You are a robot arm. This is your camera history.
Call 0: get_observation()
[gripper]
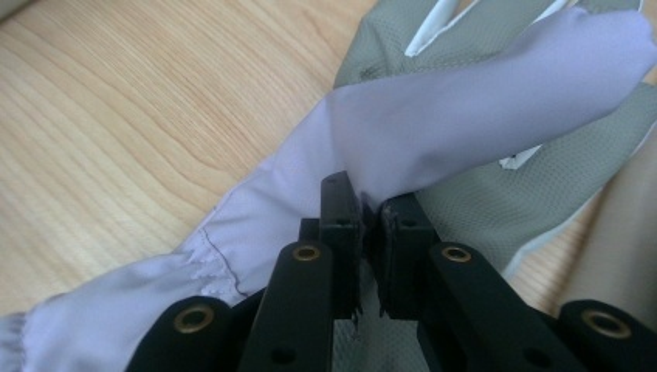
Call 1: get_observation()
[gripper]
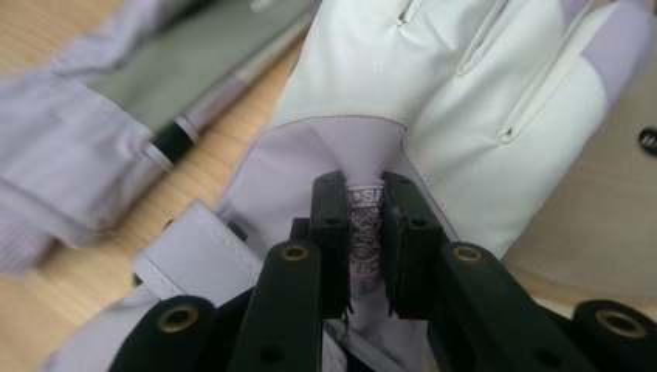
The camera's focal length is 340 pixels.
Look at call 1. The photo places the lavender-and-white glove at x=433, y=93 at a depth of twelve centimetres.
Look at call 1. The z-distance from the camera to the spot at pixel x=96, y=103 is sixteen centimetres.
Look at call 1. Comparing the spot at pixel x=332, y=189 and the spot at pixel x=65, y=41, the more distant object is the spot at pixel x=65, y=41.
